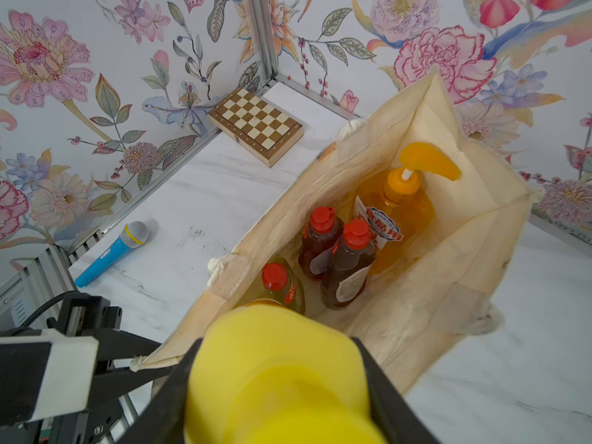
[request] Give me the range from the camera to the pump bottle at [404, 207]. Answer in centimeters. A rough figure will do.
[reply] 31cm
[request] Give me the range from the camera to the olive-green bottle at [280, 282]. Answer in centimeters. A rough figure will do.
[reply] 28cm
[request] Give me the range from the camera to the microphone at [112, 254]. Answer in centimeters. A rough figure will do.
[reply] 50cm
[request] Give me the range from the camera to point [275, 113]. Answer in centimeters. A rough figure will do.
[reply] 62cm
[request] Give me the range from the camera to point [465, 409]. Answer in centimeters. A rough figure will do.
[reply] 39cm
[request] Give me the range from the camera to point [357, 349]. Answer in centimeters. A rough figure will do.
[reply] 8cm
